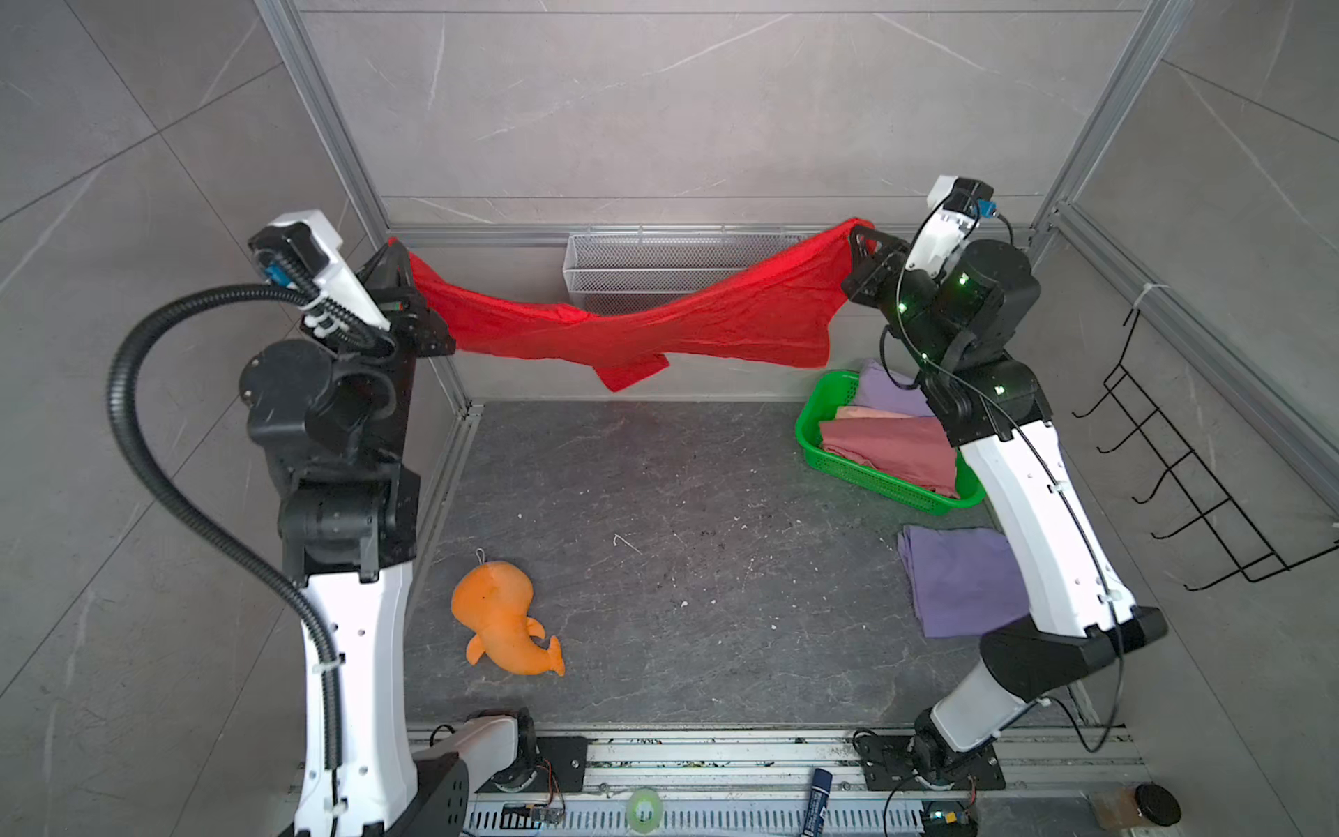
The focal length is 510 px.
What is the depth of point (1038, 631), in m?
0.456
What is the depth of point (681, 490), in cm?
106.5
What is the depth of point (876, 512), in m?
1.039
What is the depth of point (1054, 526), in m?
0.431
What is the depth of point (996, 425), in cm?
44.0
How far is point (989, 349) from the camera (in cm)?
46.7
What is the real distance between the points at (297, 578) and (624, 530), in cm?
67.6
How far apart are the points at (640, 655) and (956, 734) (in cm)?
46.9
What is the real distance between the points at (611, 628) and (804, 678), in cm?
33.3
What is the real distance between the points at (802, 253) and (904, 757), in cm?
72.8
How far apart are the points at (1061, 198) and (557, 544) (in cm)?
109.0
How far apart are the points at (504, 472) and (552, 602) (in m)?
0.331
